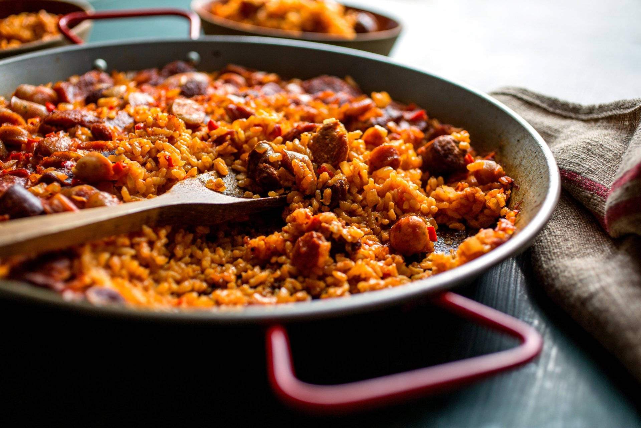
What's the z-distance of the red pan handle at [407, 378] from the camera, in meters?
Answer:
About 0.277 meters.
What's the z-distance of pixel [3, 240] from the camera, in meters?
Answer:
About 0.298 meters.
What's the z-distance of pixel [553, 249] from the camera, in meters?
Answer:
About 0.389 meters.
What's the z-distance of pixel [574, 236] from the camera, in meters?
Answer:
About 0.396 meters.
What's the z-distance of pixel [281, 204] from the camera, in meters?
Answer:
About 0.413 meters.
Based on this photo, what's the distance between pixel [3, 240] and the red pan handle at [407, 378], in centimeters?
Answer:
That's roughly 19.8 centimeters.
